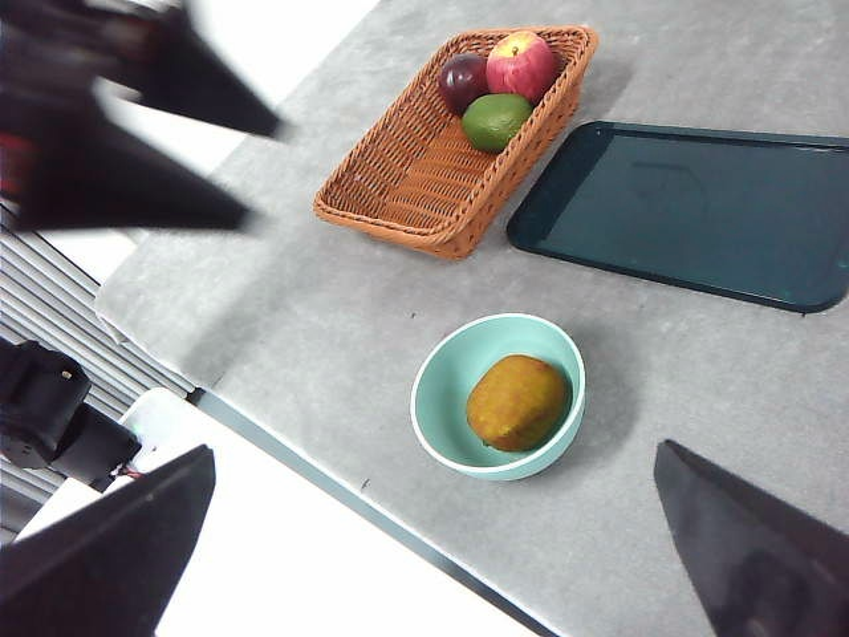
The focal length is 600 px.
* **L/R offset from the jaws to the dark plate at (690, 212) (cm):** right by 20.5
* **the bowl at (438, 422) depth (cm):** 41.9
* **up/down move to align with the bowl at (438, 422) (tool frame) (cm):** down by 14.9
